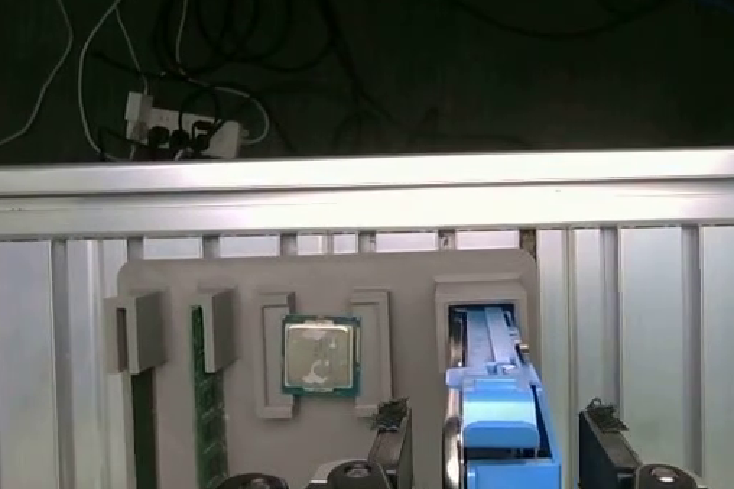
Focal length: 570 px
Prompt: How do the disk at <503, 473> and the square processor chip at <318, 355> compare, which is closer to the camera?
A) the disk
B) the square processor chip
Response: A

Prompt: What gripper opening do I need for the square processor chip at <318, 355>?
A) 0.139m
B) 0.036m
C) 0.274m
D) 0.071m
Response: B

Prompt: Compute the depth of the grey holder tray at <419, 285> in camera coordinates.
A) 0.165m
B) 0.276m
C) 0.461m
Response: B

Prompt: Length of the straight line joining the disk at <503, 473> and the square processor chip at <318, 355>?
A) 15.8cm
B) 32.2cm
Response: A

